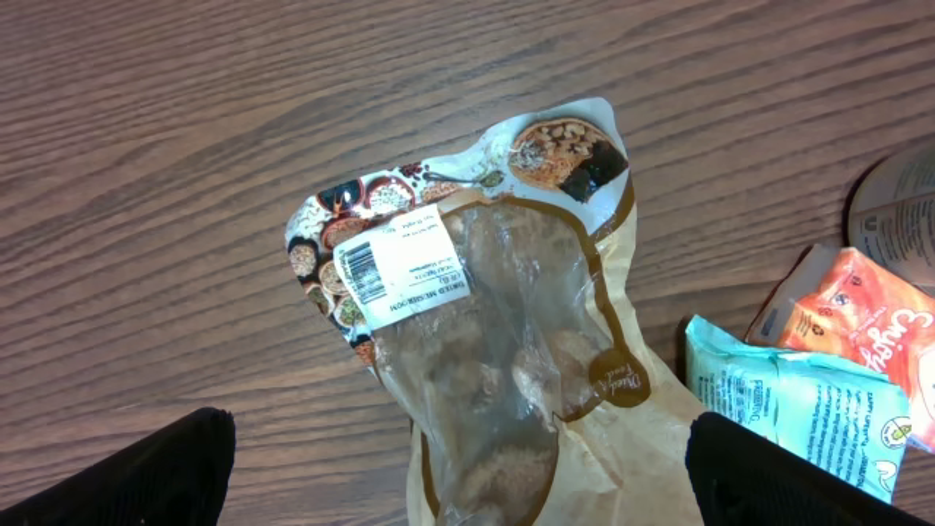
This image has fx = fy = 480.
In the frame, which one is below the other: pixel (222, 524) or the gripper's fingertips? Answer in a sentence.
In the frame, pixel (222, 524) is below the gripper's fingertips.

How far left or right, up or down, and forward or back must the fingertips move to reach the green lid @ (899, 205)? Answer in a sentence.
The green lid @ (899, 205) is 0.165 m to the right, 0.016 m up and 0.100 m forward.

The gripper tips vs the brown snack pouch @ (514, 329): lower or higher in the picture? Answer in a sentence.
The gripper tips are lower in the picture.

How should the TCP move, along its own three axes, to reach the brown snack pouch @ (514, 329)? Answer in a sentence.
In the end effector's own frame, reaching the brown snack pouch @ (514, 329) takes a move of 0.020 m to the right, 0.030 m down and 0.085 m forward.

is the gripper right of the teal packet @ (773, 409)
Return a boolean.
False

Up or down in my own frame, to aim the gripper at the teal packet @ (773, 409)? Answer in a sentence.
To aim directly at the teal packet @ (773, 409), the end effector must shift, in its own frame, down.

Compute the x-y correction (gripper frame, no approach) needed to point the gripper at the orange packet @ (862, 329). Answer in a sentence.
The alignment correction needed for the orange packet @ (862, 329) in the gripper's frame is 0.151 m to the right and 0.026 m down.

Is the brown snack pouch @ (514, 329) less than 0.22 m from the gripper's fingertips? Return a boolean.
True

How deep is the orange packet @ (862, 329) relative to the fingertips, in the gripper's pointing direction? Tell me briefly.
0.080 m ahead.

